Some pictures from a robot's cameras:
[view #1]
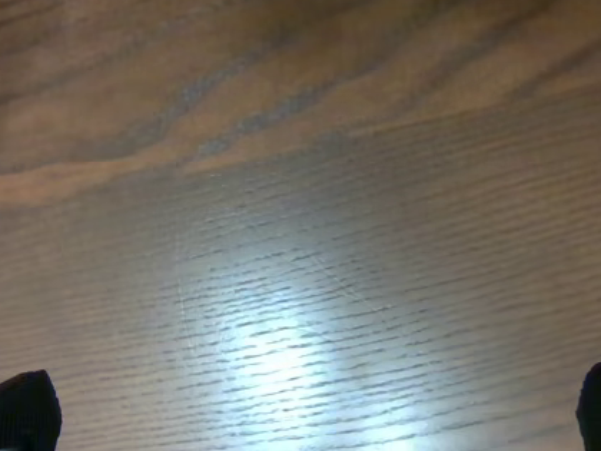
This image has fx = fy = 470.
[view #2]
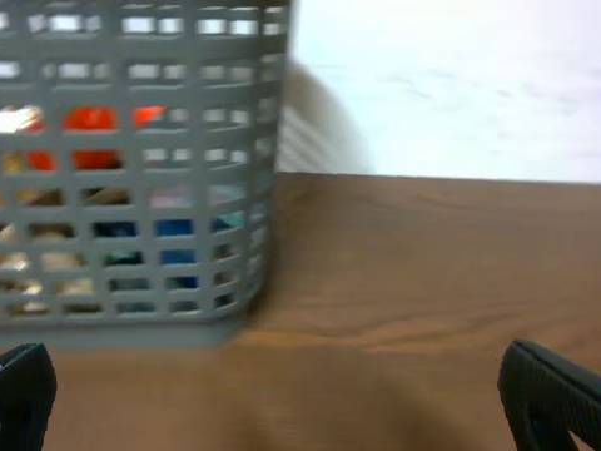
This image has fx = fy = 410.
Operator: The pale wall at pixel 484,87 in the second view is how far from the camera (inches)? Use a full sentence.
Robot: Looking through the camera, the pale wall at pixel 484,87 in the second view is about 21.8 in away.
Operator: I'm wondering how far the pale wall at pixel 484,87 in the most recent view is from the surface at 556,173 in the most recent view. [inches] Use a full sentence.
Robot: From the surface at 556,173 in the most recent view to the pale wall at pixel 484,87 in the most recent view it is 7.3 in.
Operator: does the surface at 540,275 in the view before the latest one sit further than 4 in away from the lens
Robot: Yes
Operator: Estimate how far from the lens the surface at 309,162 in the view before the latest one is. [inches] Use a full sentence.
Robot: The depth of the surface at 309,162 in the view before the latest one is 7.8 in.
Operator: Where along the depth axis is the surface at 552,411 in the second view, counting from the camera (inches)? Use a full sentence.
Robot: The depth of the surface at 552,411 in the second view is 3.0 in.
